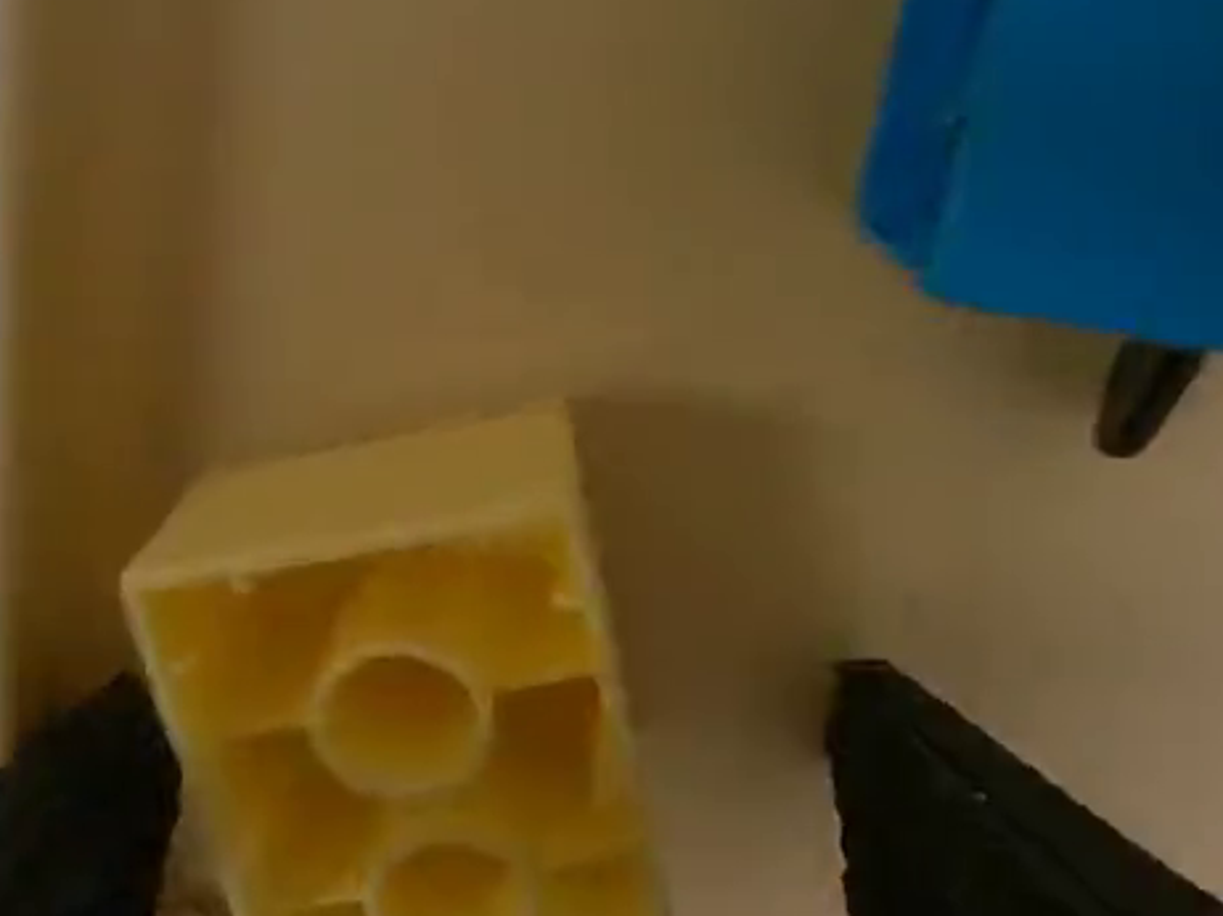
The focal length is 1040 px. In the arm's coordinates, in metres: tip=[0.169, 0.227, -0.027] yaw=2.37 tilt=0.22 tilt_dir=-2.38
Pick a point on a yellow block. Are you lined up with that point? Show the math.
Yellow block: pixel (403, 721)
Going straight down, the gripper lands at: (507, 724)
Gap right in the picture ≈ -0.008 m
Gap up in the picture ≈ 0.010 m
Picture right, in the arm's axes = (cos(yaw), sin(yaw)) = (cos(2.37), sin(2.37)) = (-0.717, 0.697)
Picture up, in the arm's axes = (-sin(yaw), cos(yaw)) = (-0.697, -0.717)
Move = gap right * picture right + gap up * picture up = -0.008 * (-0.717, 0.697) + 0.010 * (-0.697, -0.717) = (-0.001, -0.013) m
Target = tip + move = (0.169, 0.227) + (-0.001, -0.013) = (0.168, 0.214) m
Distance to move = sqrt((-0.001)^2 + (-0.013)^2) = 0.013 m
Lined up (within 0.02 m)? 0.013 < 0.02, so yes
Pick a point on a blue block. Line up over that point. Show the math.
Blue block: pixel (1142, 22)
Going straight down, the gripper lands at: (507, 724)
Gap right in the picture ≈ 0.034 m
Gap up in the picture ≈ 0.060 m
Picture right, in the arm's axes = (cos(yaw), sin(yaw)) = (cos(2.37), sin(2.37)) = (-0.717, 0.697)
Picture up, in the arm's axes = (-sin(yaw), cos(yaw)) = (-0.697, -0.717)
Move = gap right * picture right + gap up * picture up = 0.034 * (-0.717, 0.697) + 0.060 * (-0.697, -0.717) = (-0.066, -0.019) m
Target = tip + move = (0.169, 0.227) + (-0.066, -0.019) = (0.103, 0.208) m
Distance to move = sqrt((-0.066)^2 + (-0.019)^2) = 0.069 m
Already lined up (within 0.02 m)? 0.069 >= 0.02, so no
